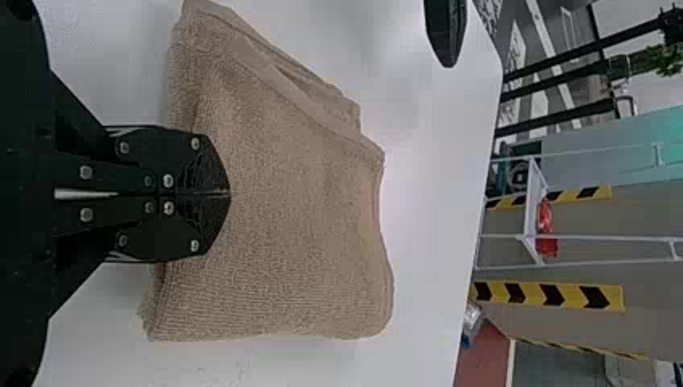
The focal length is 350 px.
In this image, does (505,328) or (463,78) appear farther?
(505,328)

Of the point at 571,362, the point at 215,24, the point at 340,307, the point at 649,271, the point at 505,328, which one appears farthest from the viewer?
the point at 571,362

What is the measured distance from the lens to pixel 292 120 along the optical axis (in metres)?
0.265

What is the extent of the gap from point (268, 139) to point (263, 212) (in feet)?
0.169

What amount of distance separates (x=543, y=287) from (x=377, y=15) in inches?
75.52

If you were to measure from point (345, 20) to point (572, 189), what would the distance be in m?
2.220

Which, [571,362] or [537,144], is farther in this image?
[571,362]

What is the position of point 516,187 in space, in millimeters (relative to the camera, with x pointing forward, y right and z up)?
(2386, 1161, 29)

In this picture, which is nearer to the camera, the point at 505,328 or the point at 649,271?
the point at 649,271

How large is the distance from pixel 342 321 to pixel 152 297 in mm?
136

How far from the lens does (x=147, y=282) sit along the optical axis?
203mm

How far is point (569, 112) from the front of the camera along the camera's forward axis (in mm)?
1861

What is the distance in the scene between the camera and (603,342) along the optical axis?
203.4cm

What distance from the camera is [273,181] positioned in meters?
0.245

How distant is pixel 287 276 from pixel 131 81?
0.157m

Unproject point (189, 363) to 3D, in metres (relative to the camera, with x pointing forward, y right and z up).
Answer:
(0.216, -0.098, -0.107)

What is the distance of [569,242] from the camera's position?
6.333 feet

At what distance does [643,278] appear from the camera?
1.617 meters

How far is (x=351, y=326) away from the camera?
27.7 cm

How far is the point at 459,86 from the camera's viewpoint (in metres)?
0.578

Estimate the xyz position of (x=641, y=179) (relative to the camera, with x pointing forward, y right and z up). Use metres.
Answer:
(1.900, 1.619, 0.067)

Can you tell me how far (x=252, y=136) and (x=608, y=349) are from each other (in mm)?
2653

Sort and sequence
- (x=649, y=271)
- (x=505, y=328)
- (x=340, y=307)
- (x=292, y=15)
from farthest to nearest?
(x=505, y=328), (x=649, y=271), (x=292, y=15), (x=340, y=307)
